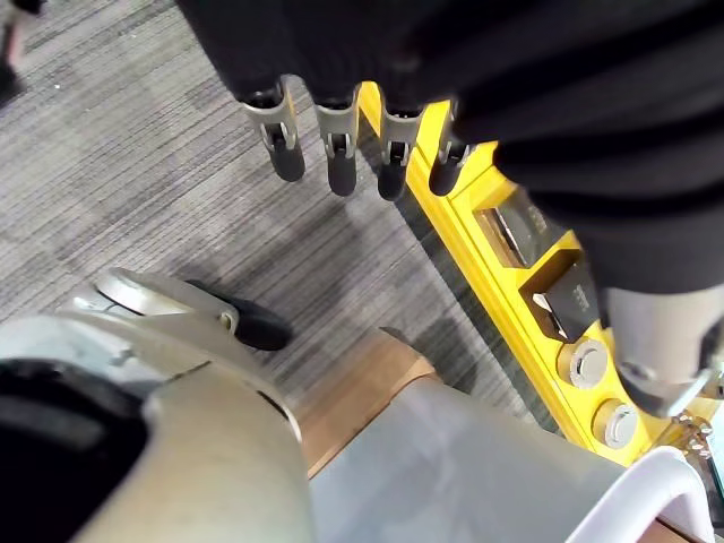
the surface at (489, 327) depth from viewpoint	747 millimeters.
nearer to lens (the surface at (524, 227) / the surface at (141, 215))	The surface at (524, 227).
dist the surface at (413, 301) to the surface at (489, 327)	190 millimeters.
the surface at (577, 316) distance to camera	502 millimeters.
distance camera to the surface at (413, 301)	680 millimeters.
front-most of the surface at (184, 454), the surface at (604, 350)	The surface at (184, 454).
